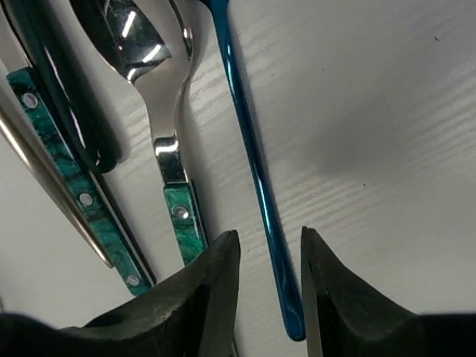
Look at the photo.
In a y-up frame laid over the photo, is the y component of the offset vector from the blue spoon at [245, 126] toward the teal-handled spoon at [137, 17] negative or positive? positive
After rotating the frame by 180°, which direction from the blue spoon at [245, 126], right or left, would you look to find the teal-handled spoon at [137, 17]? right
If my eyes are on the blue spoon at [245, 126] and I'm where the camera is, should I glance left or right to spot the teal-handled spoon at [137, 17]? left
